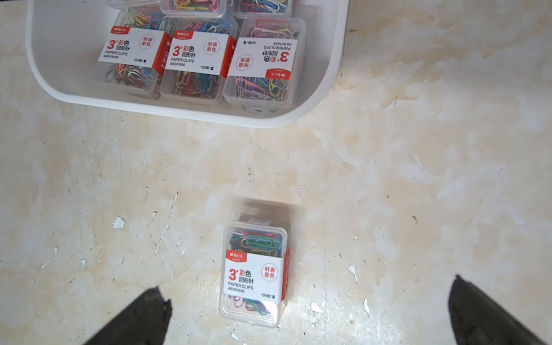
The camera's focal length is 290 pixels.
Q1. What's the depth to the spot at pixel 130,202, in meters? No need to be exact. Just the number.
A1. 0.31

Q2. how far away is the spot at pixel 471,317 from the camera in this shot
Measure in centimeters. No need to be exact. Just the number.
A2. 8

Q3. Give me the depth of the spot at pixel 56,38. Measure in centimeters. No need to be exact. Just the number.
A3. 26

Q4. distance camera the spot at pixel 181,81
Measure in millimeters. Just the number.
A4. 248

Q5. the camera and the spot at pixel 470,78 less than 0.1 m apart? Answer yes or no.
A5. No

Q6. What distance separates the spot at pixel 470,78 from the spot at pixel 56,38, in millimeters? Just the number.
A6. 338

